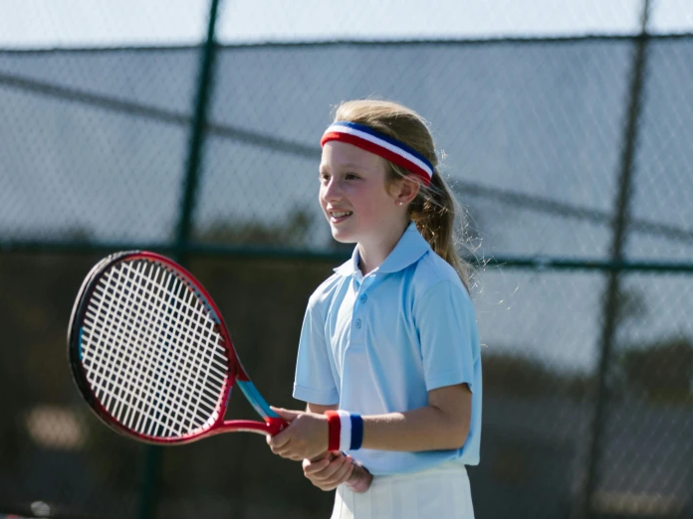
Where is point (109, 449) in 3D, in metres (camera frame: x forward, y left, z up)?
(9.55, 1.14, -0.91)

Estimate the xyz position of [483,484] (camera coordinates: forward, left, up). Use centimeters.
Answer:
(825, -57, -93)

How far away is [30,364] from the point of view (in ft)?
32.6

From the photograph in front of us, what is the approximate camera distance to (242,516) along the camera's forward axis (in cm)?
897

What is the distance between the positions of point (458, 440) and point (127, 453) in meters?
5.42

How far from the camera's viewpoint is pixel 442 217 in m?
4.98

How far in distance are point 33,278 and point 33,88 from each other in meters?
1.00

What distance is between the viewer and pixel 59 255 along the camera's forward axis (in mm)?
9830

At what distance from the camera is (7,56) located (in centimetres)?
1036

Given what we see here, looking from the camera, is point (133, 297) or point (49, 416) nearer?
point (133, 297)

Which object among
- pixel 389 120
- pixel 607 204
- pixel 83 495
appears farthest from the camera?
pixel 83 495

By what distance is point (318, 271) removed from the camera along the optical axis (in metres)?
8.88

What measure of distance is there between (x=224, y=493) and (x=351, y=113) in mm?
4635

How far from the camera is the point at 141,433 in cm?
431

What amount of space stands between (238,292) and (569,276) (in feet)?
5.92

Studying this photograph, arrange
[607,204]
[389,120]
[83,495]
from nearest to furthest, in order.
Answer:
[389,120], [607,204], [83,495]

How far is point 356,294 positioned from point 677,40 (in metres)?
3.85

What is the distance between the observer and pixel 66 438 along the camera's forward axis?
9.75 meters

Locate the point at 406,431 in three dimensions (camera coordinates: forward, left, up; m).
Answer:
(4.09, -0.12, -0.35)

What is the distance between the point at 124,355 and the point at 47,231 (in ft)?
16.5

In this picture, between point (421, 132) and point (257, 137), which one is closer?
point (421, 132)

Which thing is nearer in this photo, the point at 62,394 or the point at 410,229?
the point at 410,229

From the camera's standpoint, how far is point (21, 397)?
9.96 m
